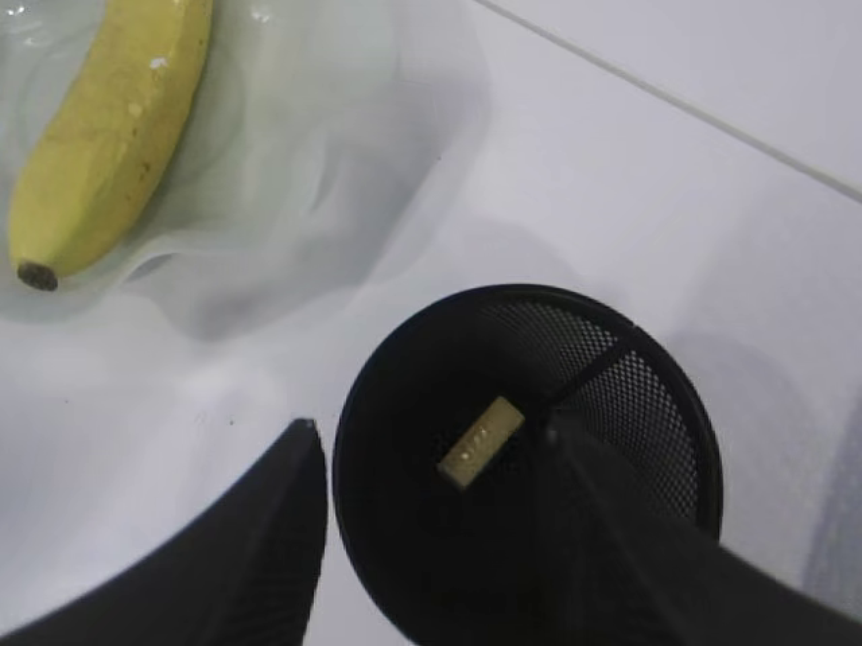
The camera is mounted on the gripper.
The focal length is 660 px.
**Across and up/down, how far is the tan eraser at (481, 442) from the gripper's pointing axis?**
Right by 1.9 cm / down by 6.3 cm

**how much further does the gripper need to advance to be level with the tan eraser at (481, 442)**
About 8.2 cm

